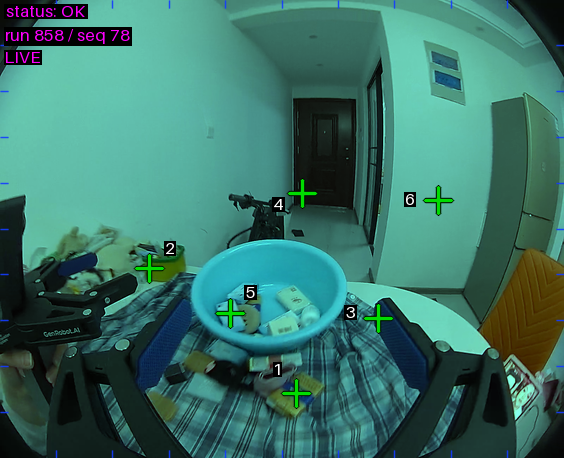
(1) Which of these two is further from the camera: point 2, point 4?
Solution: Point 4
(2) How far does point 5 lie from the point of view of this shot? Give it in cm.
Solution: 38.0 cm
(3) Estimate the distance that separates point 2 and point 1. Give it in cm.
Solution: 50.5 cm
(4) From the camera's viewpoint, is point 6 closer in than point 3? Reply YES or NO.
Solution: NO
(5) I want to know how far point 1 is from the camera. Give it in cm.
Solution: 25.7 cm
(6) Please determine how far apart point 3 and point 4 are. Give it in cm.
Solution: 400.0 cm
